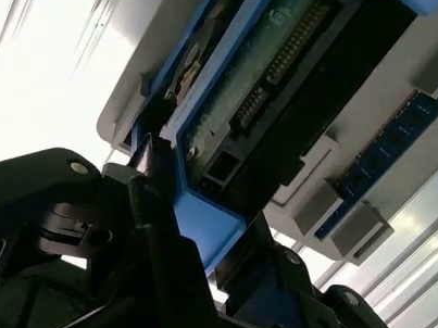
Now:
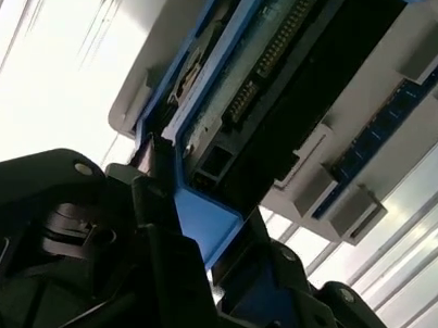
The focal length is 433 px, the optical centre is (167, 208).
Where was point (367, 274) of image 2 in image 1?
[377, 288]
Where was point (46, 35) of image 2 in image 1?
[33, 42]
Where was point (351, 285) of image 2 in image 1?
hidden
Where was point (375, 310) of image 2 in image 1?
hidden
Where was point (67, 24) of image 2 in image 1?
[57, 30]
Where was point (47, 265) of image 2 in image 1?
on the gripper
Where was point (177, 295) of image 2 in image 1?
on the gripper
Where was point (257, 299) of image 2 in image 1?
on the gripper
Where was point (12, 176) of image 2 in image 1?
on the gripper
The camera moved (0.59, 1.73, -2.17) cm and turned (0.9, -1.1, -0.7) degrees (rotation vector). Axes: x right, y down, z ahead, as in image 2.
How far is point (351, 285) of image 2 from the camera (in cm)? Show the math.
Same point in image 1: hidden, so can't triangulate
Depth by eye: about 37.4 cm
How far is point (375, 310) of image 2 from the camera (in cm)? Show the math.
Same point in image 1: hidden, so can't triangulate
Depth by eye: about 38.8 cm
